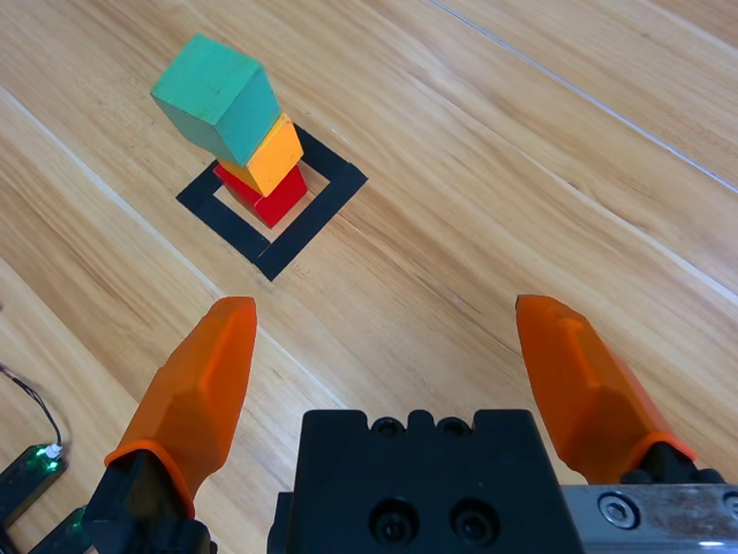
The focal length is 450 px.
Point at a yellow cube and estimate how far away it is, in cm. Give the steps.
Pixel: (270, 156)
Edge pixels: (238, 179), (297, 139)
Size in pixels = √((297 − 238)² + (179 − 139)²) = 71 px
True size ≈ 4.4 cm
Depth = focal length × true size ÷ size in pixels = 450 × 4.4 ÷ 71 = 27.9 cm
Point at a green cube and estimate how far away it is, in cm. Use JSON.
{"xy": [217, 98], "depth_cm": 21.2}
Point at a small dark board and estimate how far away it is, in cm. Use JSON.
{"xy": [30, 468], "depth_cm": 28.4}
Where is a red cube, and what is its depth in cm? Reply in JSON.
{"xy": [268, 202], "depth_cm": 29.7}
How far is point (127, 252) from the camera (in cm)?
32.9
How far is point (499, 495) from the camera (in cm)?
6.8
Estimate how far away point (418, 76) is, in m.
0.350
